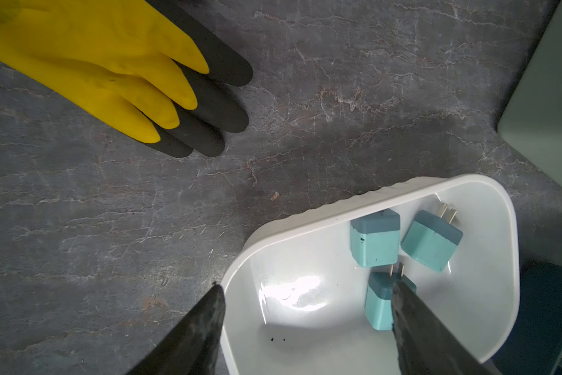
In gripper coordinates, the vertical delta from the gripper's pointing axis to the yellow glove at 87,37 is 3.9 inches up.
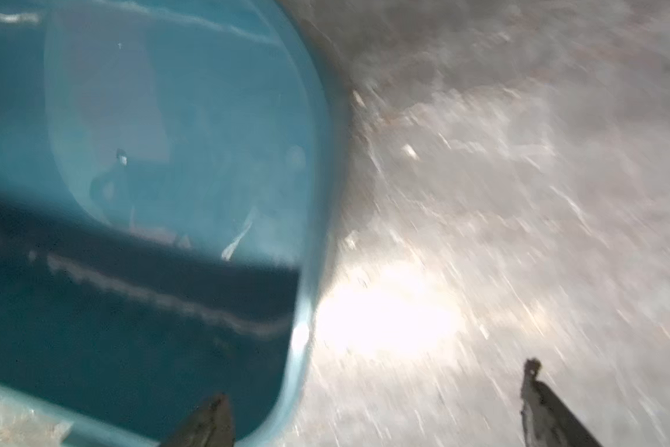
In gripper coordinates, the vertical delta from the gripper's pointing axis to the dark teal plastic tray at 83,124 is 1.4 inches up.
